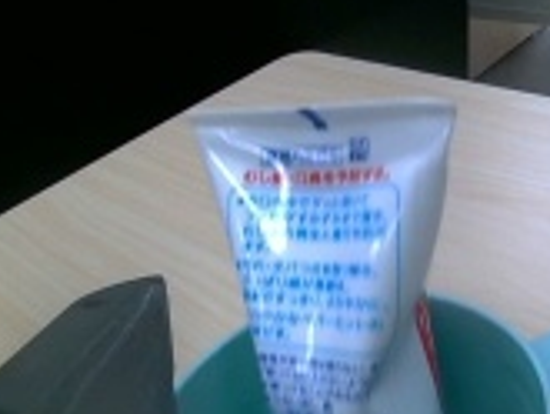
Report the point-to-point distance between point (548, 375) and the tube at (338, 355). (Unit: inches)
If it isn't there, say "none".
2.0

So which is further, point (491, 191) or point (425, 205)?
point (491, 191)

